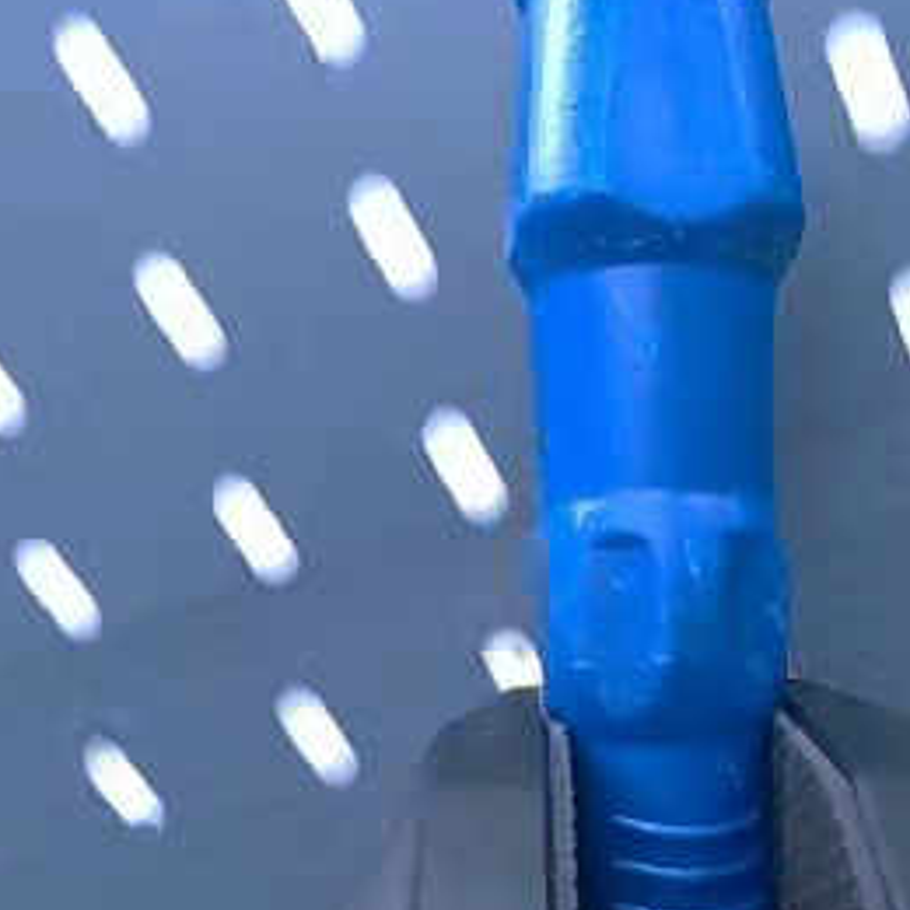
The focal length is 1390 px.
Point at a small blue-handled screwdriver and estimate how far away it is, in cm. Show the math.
Pixel: (652, 351)
Edges: (544, 617), (785, 617)
Size in pixels = 785 - 544 = 241 px
Actual size ≈ 1.6 cm
Distance = focal length · actual size / size in pixels = 1390 · 1.6 / 241 = 9.2 cm
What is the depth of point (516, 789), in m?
0.077
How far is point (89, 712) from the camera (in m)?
0.142
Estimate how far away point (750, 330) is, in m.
0.089
